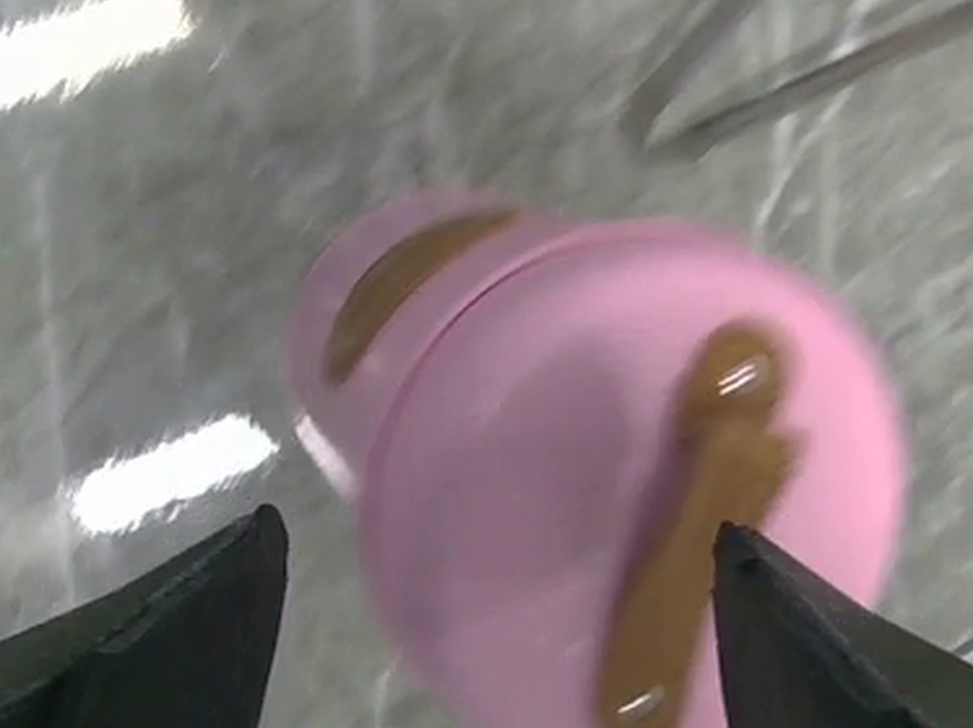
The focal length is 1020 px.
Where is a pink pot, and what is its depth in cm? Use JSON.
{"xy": [591, 482], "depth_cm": 17.6}
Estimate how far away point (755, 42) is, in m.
0.341
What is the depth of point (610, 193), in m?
0.337
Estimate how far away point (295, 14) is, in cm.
29.0
